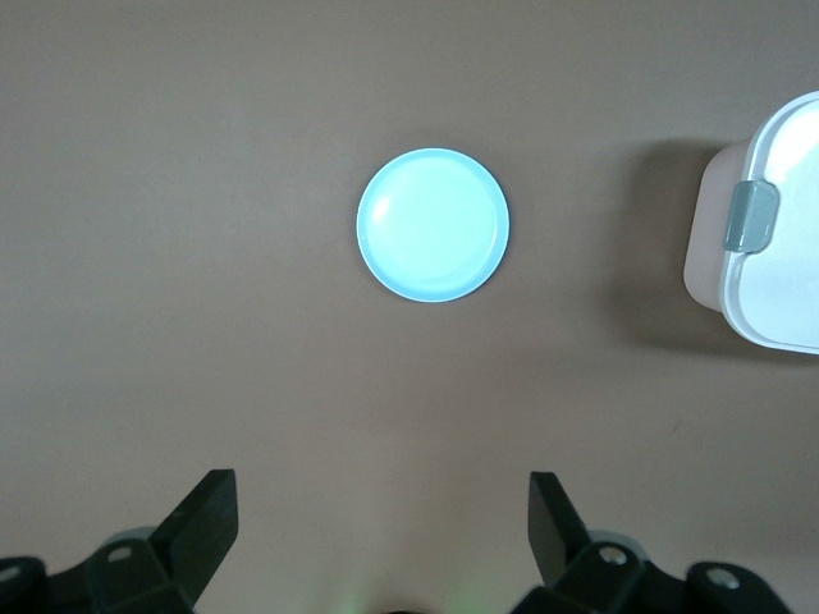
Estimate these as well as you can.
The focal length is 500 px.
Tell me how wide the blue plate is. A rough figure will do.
approximately 18 centimeters

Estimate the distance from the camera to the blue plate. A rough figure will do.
approximately 61 centimeters

